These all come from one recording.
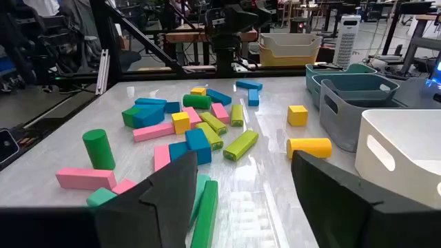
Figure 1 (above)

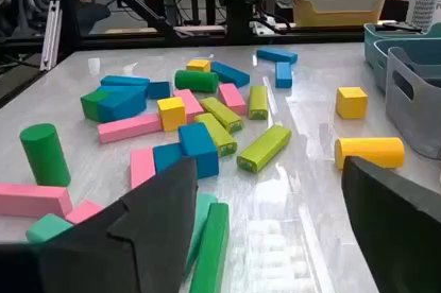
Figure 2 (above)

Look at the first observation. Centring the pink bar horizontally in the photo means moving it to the right.
